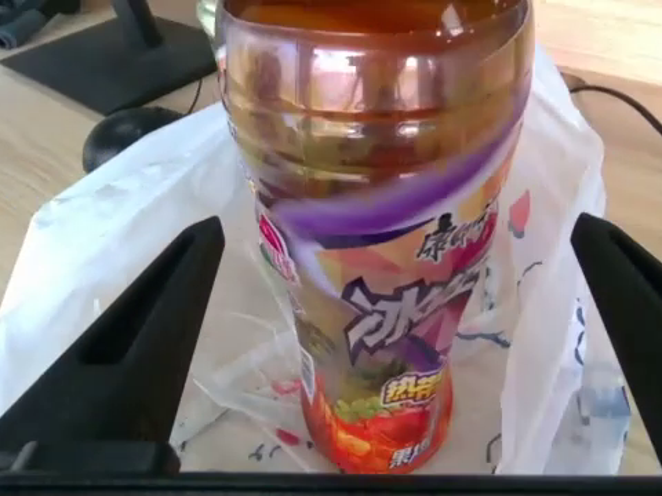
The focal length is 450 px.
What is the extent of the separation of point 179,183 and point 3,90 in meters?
0.35

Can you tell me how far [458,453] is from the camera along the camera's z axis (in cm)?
18.7

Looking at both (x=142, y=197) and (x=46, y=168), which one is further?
(x=46, y=168)

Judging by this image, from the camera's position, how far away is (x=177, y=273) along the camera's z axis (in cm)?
9.8

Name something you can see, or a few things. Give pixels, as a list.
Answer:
- tea bottle (384, 207)

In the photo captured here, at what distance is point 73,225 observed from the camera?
19.7cm

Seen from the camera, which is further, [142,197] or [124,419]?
[142,197]

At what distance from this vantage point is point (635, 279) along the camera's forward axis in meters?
0.09

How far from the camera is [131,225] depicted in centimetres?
19.8

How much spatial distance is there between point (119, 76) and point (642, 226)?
0.47 metres

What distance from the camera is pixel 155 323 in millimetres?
85

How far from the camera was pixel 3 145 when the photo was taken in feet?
1.24

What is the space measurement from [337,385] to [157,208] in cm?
12.1

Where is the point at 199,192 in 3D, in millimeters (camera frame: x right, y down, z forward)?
(-60, -26, 215)

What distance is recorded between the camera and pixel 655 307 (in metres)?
0.08

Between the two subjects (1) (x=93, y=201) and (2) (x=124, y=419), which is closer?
(2) (x=124, y=419)

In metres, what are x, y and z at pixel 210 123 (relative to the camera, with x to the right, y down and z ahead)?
(-0.058, -0.061, 0.226)

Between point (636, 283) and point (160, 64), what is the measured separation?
0.47 meters
